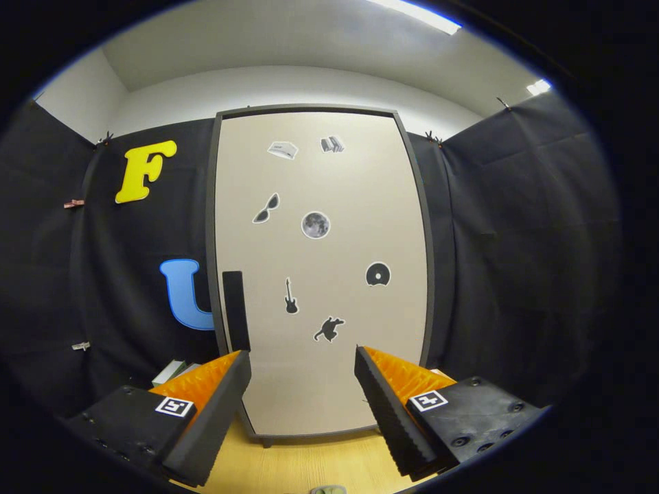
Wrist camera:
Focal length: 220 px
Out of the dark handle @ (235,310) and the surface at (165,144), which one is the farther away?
surface at (165,144)
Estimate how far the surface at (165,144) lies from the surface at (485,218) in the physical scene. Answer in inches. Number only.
60.5
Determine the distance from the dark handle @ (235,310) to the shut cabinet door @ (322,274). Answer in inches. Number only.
6.1
